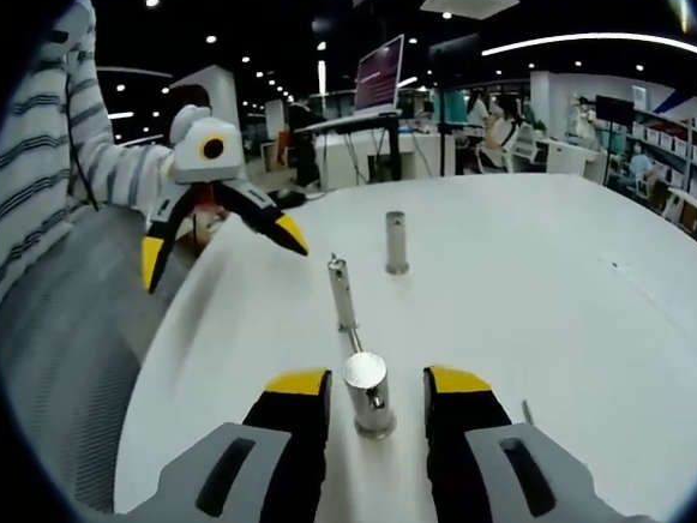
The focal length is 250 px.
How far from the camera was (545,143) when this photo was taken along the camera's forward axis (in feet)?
7.668

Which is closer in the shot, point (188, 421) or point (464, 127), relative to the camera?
point (188, 421)

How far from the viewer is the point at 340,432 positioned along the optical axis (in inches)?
5.15

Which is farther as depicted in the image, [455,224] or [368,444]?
[455,224]

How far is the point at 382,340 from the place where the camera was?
0.193 metres

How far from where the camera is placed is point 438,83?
4.867 feet

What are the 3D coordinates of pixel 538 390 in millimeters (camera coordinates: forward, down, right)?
(122, 91, 127)

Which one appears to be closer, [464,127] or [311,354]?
[311,354]

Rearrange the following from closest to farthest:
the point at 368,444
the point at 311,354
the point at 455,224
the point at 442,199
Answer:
the point at 368,444
the point at 311,354
the point at 455,224
the point at 442,199

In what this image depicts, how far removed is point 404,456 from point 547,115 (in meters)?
5.981

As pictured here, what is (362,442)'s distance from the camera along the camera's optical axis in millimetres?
123

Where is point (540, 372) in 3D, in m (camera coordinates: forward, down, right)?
(0.133, 0.083, 0.137)

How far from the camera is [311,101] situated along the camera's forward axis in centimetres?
464.7

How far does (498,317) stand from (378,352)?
109mm

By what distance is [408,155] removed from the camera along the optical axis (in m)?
1.909

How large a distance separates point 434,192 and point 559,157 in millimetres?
3101

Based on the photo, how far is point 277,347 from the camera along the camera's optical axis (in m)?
0.199

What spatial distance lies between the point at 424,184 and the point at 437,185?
32 millimetres

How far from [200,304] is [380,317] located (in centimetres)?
20.7

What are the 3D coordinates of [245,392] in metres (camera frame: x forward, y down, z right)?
(0.160, 0.097, -0.078)

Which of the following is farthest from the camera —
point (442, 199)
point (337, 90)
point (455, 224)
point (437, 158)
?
point (337, 90)

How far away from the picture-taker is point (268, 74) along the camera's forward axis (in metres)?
4.182

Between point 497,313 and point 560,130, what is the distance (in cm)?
564.6
